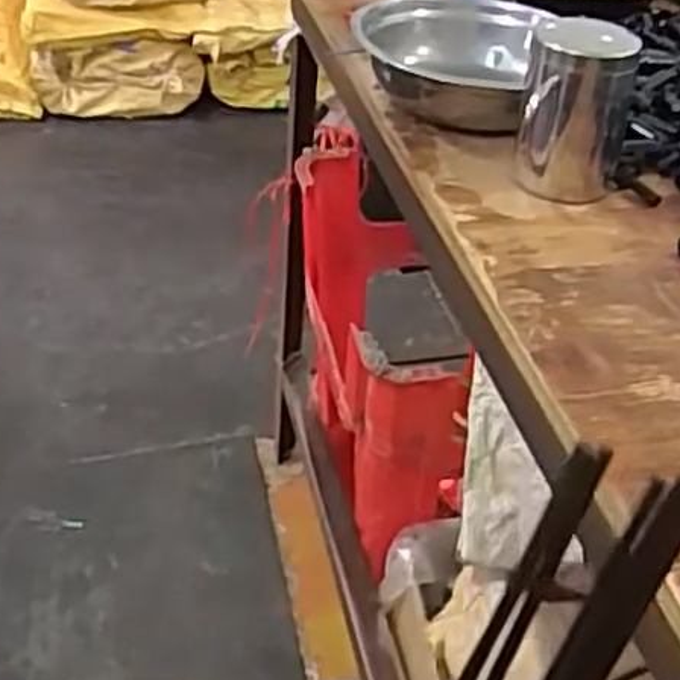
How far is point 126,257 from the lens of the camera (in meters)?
1.890

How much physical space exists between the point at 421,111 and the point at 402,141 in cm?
3.8

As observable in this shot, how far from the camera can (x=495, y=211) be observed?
0.691m

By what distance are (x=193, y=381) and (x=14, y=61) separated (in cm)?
104.4

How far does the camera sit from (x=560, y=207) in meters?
0.700

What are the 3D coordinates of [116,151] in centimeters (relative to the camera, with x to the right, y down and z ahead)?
(-48.7, -42.0, 217.3)

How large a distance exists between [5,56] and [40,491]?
1182 millimetres

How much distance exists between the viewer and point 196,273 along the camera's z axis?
184.5 cm

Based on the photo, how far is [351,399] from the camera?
3.486 ft

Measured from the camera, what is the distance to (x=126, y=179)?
2100 mm

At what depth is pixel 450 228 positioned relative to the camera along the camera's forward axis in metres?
0.672

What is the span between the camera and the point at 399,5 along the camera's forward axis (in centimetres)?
87.8

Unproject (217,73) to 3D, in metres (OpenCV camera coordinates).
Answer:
(-0.291, -0.639, 2.318)

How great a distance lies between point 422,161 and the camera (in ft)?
2.439

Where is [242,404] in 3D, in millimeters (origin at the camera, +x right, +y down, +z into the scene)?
(-146, 91, 1575)

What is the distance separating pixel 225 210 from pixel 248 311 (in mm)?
328

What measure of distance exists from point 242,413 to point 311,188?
1.727ft

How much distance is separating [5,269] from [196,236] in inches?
13.76
